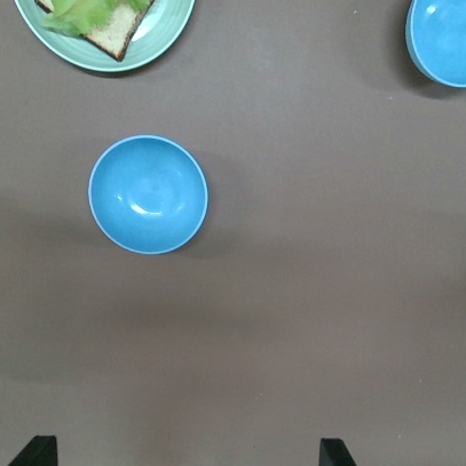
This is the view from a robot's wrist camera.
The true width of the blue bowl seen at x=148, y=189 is 135 millimeters.
